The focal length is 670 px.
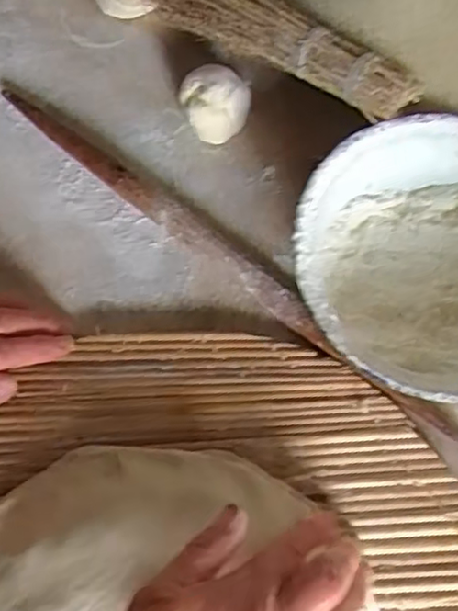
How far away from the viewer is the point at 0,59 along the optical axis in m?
0.508

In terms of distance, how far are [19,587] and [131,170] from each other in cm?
26.1

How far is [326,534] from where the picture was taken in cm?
37.7

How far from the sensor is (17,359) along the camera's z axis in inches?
15.98

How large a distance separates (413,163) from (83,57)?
0.262 m

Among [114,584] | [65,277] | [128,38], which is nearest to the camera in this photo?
[114,584]

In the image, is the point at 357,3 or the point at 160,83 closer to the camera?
the point at 357,3

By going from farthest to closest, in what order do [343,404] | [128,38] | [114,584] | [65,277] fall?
[128,38], [65,277], [343,404], [114,584]

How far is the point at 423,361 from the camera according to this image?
1.322ft

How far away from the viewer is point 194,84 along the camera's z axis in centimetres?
45.1

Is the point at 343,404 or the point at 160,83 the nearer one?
the point at 343,404

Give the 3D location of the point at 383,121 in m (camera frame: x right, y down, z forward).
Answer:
(0.098, -0.116, 0.412)

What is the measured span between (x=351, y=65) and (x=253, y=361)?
0.639ft

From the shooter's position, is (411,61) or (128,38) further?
(128,38)

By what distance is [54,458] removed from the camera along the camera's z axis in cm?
41.2

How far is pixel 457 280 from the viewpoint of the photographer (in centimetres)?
43.3

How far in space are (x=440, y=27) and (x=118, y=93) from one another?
23.6 centimetres

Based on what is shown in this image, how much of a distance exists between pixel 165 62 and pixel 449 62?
0.208 meters

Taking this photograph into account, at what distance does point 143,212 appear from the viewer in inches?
17.84

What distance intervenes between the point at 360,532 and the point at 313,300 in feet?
0.444

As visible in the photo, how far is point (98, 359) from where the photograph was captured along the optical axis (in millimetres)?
430

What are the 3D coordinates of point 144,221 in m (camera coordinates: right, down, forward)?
(-0.059, -0.059, 0.466)

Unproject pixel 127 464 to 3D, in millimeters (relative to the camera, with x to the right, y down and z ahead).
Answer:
(-59, 92, 405)
